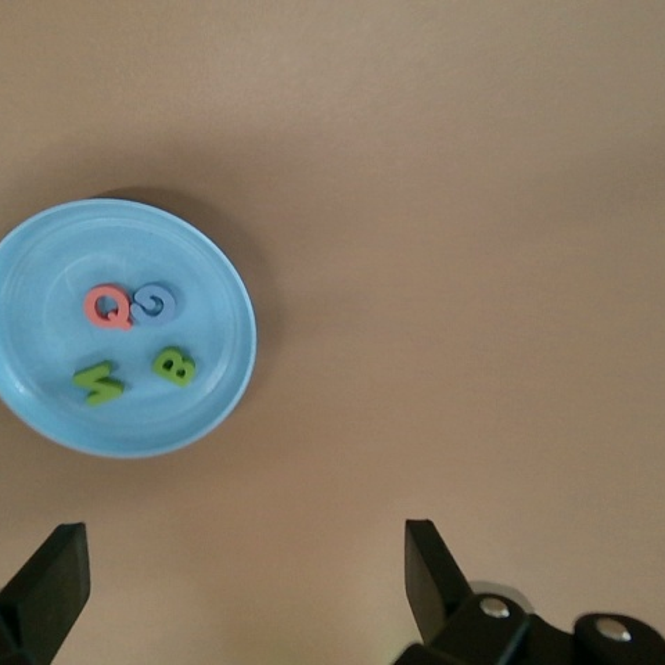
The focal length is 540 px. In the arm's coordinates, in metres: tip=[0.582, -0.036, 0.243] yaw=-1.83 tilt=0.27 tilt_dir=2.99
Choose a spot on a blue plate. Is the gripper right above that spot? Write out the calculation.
Blue plate: at (36, 338)
Spot straight below the gripper: (252, 288)
Offset right in the image ≈ -0.161 m
Offset up in the image ≈ -0.032 m
Image right, in the arm's axes = (cos(yaw), sin(yaw)) = (cos(-1.83), sin(-1.83)) = (-0.256, -0.967)
Image up, in the arm's axes = (-sin(yaw), cos(yaw)) = (0.967, -0.256)
Move = offset right · image right + offset up · image up = -0.161 · (-0.256, -0.967) + (-0.032) · (0.967, -0.256) = (0.010, 0.164) m
Goal = tip + move = (0.582, -0.036) + (0.010, 0.164) = (0.592, 0.128) m
Length of the move = √(0.010² + 0.164²) = 0.164 m
Lined up (within 0.02 m)? 0.164 ≥ 0.02, so no
